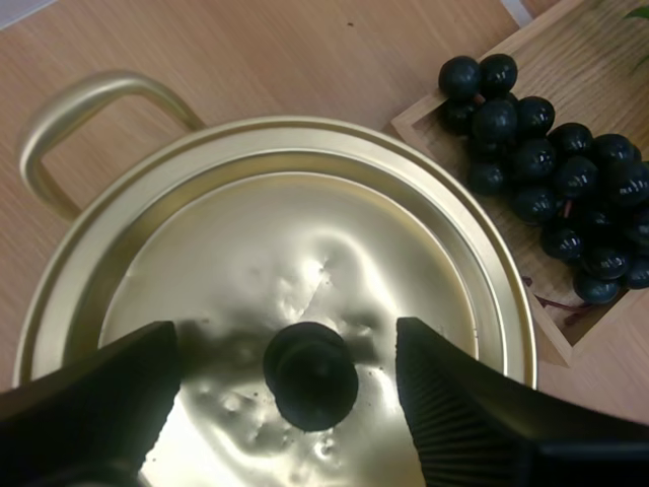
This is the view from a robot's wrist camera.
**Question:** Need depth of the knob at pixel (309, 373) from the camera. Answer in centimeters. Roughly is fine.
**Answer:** 10 cm

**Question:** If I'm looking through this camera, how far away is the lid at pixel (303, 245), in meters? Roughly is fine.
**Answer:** 0.14 m

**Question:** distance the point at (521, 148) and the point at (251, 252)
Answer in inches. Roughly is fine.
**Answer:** 5 in

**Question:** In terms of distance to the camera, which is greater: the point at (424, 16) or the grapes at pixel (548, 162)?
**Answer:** the point at (424, 16)

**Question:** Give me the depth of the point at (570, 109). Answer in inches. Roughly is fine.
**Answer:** 9 in

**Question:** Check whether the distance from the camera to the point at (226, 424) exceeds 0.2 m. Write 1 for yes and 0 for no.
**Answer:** 0

